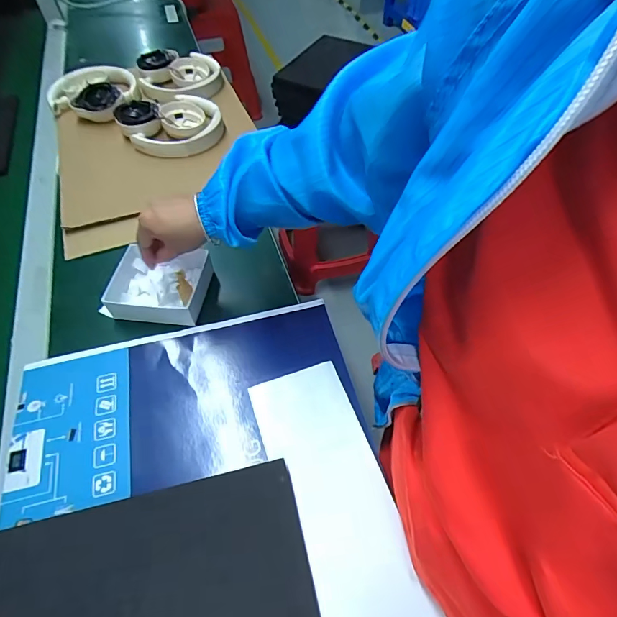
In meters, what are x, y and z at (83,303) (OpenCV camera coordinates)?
(-0.282, -0.007, 0.508)

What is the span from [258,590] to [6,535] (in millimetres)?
219

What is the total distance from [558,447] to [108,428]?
401mm

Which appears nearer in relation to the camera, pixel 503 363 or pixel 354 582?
pixel 503 363

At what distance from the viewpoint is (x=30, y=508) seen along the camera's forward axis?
370 mm

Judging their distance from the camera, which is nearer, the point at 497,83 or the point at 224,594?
the point at 497,83

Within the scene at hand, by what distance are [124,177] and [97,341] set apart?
0.391 metres

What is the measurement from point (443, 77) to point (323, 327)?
328 millimetres

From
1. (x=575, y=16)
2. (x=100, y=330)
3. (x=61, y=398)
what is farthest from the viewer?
(x=100, y=330)

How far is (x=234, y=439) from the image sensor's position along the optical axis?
1.338ft

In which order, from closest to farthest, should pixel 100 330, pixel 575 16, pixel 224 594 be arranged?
pixel 575 16 → pixel 224 594 → pixel 100 330

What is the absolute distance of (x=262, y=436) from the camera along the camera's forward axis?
0.411 metres

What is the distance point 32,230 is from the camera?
58.0 centimetres

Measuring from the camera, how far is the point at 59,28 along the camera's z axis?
0.929 metres

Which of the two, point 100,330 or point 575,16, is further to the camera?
point 100,330

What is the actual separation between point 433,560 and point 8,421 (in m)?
0.423

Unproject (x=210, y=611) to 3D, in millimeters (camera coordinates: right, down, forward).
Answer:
(-77, 236, 315)

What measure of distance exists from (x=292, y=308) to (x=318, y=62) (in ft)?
2.764

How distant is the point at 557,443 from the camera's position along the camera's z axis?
158 mm

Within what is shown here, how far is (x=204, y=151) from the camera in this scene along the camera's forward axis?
0.667m

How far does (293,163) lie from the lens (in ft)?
1.122

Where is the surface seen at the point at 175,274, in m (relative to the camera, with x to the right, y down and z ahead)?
(-0.171, -0.044, 0.519)

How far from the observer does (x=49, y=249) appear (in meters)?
0.546
